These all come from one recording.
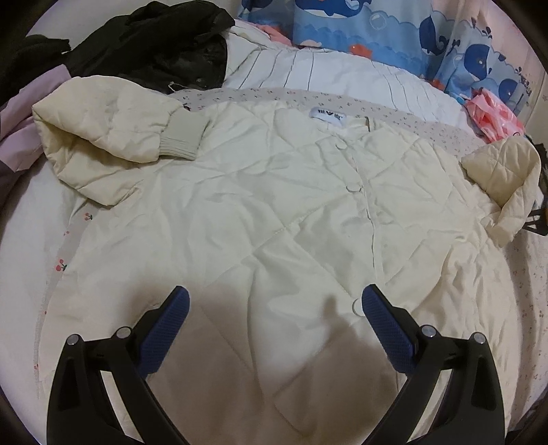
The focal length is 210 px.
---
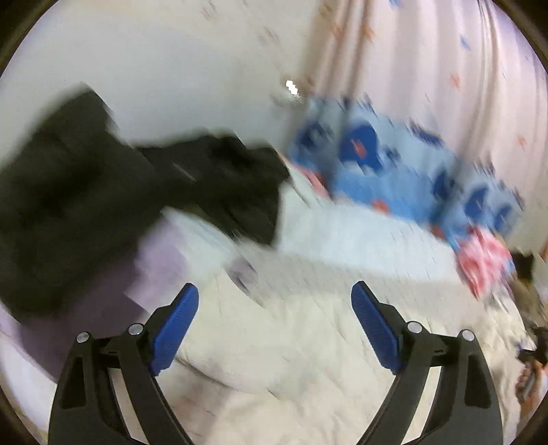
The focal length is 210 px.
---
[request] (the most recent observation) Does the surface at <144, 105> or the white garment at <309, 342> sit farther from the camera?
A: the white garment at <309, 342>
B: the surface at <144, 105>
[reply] B
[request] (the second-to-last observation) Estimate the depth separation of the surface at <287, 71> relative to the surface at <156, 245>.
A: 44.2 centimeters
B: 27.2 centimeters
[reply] B
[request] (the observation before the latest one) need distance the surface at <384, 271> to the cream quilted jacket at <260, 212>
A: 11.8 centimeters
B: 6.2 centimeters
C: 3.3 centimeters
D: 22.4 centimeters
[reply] A
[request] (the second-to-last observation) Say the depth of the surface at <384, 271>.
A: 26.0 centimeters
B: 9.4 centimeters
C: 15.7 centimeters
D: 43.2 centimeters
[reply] C
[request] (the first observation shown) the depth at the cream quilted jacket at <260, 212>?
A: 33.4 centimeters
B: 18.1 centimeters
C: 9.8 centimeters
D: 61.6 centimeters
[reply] B
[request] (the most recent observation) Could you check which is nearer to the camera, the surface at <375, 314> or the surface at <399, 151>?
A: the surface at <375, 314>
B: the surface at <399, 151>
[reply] A
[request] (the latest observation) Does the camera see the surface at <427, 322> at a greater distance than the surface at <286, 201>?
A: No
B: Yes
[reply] A
